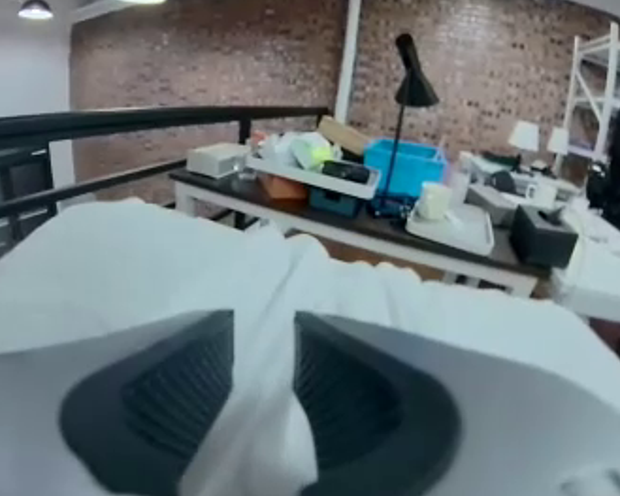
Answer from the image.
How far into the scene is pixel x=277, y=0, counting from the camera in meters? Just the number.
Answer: 2.33
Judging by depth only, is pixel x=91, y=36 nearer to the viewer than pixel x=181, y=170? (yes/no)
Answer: No.
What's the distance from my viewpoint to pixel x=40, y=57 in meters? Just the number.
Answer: 3.00
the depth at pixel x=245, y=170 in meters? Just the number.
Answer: 1.00
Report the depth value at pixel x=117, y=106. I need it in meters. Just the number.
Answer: 3.69
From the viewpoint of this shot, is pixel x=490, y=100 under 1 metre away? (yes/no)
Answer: No.
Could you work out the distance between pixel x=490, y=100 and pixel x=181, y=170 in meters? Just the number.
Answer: 2.70
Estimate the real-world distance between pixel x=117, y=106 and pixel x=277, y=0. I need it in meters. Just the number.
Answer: 3.30
